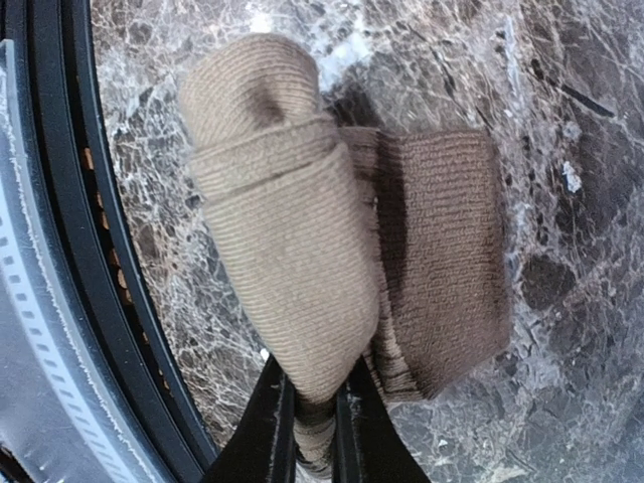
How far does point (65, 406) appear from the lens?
0.552 feet

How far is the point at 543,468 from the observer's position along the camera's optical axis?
0.096 meters

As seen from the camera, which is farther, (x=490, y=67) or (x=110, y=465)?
(x=110, y=465)

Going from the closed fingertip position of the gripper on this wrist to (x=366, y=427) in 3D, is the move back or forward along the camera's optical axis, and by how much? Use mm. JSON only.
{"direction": "back", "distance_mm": 31}

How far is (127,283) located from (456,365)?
0.115 metres

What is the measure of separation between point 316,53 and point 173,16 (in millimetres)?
48

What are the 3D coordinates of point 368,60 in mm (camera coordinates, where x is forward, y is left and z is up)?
(75, -14, 44)

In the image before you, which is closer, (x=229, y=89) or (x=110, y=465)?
(x=229, y=89)

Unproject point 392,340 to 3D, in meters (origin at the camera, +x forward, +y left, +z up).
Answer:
(0.079, -0.020, -0.024)

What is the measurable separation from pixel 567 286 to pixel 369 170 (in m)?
0.064

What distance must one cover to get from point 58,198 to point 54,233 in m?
0.018

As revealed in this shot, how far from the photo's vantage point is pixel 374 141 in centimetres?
7.6

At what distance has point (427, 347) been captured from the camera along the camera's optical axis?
8.0cm

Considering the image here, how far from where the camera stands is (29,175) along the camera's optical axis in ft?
0.386

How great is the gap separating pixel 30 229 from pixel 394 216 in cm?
15.5

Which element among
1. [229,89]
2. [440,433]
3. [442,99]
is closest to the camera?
[229,89]

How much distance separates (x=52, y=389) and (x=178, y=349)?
0.455 ft

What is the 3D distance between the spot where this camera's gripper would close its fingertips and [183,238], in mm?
57

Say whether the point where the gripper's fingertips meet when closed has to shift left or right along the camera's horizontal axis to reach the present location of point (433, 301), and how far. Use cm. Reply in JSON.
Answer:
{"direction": "right", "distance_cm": 2.8}

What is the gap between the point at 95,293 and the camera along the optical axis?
0.412 feet

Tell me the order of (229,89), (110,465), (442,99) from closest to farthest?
(229,89)
(442,99)
(110,465)

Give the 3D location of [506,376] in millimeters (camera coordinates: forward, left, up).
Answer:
(89, -60, -41)

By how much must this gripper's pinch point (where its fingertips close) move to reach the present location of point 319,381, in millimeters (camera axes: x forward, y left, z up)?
(-15, 0, 2)

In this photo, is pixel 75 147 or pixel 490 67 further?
pixel 75 147

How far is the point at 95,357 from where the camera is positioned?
14.1 cm

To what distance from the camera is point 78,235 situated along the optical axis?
11.8cm

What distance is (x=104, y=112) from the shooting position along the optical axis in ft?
0.324
